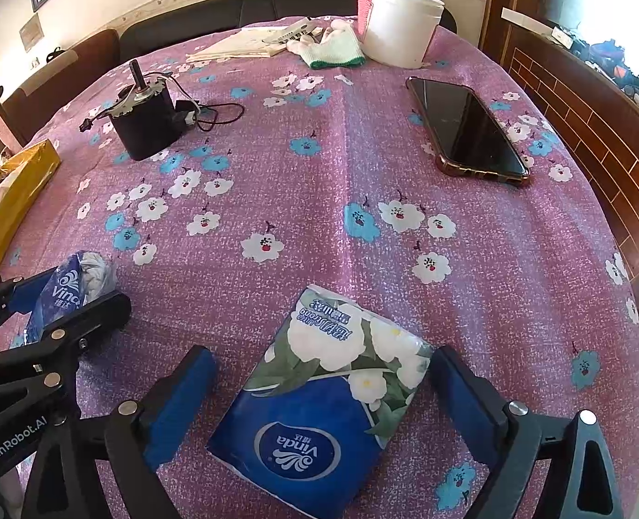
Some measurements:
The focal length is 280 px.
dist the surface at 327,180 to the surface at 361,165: 2.6 cm
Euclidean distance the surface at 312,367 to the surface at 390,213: 9.8 cm
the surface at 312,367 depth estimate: 8.8 cm
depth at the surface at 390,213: 15.3 cm
